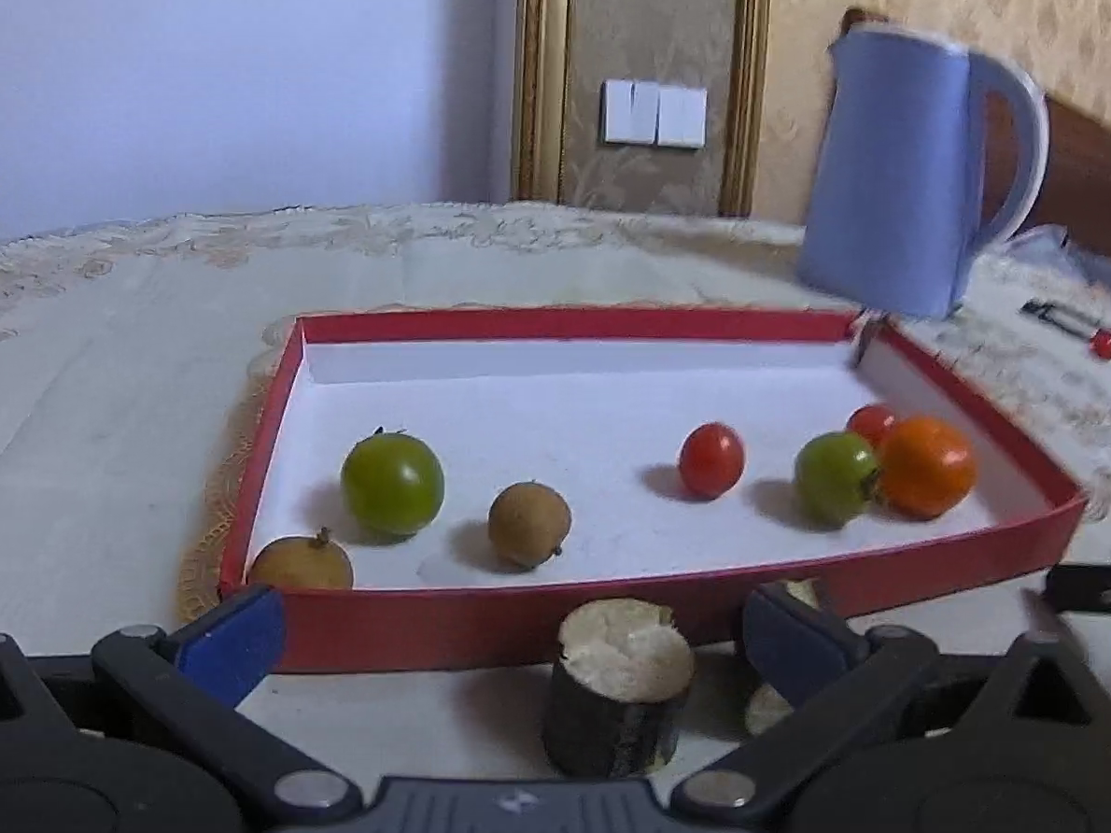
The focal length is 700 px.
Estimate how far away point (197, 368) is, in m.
0.347
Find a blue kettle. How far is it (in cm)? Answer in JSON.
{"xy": [896, 232], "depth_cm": 47.2}
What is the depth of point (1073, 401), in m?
0.371
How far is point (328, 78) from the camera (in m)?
0.858
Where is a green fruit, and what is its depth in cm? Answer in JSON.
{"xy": [393, 472], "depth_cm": 22.0}
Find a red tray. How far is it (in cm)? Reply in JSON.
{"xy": [580, 401], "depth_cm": 32.3}
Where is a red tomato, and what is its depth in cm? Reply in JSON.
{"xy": [710, 464], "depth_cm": 25.3}
